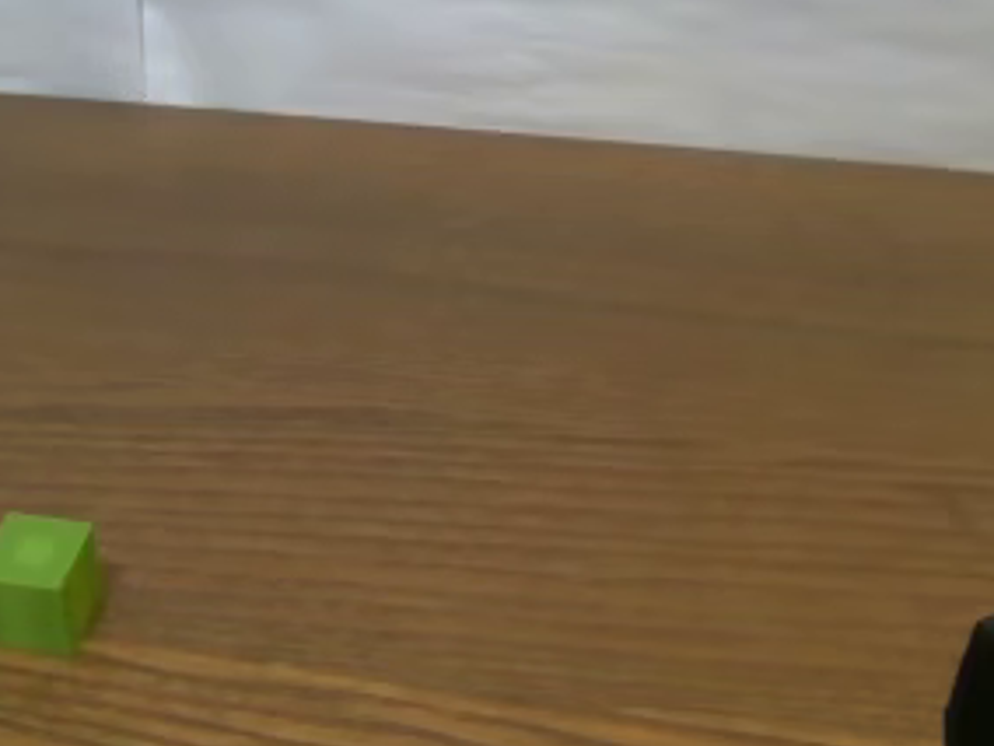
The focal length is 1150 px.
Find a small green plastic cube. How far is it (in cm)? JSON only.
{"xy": [33, 579], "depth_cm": 30.4}
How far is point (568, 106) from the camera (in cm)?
62.7
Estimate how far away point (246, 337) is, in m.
0.456
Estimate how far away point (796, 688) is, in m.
0.312
